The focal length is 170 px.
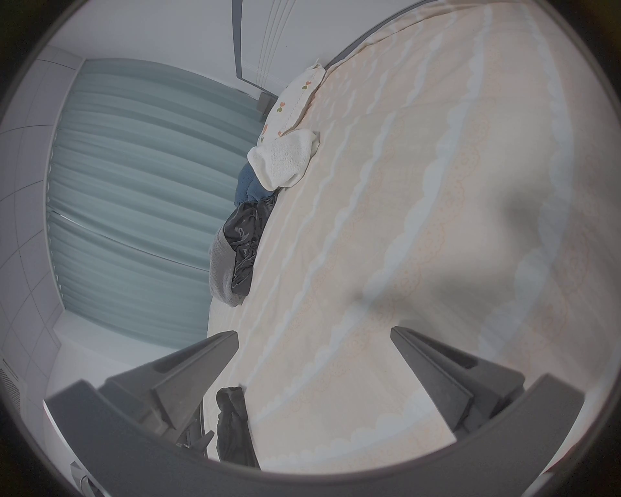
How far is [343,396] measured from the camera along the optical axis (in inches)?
4.01

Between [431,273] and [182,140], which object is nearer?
[431,273]

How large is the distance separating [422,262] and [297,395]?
0.177m

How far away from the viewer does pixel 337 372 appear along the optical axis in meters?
0.116

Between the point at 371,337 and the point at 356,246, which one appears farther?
the point at 356,246

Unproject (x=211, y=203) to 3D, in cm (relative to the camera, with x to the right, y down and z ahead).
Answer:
(-89.8, -40.9, 135.9)

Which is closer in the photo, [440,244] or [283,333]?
[440,244]

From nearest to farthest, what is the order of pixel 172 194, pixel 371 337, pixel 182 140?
pixel 371 337 → pixel 182 140 → pixel 172 194

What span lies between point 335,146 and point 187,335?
2.723 meters

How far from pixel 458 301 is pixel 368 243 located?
0.078 meters

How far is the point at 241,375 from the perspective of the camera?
0.293 metres

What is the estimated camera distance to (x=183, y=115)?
3.024 ft

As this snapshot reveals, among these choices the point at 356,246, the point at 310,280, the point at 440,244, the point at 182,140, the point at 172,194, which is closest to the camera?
the point at 440,244

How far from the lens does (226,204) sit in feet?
4.630

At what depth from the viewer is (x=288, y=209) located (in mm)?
316

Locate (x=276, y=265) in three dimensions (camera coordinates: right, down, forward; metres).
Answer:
(-0.060, 0.028, 0.287)

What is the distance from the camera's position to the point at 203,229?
142.5 cm

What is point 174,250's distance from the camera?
1.389m

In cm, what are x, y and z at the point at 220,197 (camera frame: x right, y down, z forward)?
(-80.9, -46.2, 136.9)

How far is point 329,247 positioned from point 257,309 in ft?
0.708

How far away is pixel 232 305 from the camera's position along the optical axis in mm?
398

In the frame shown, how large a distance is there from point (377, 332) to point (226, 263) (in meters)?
0.391

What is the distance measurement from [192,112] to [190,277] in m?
1.581
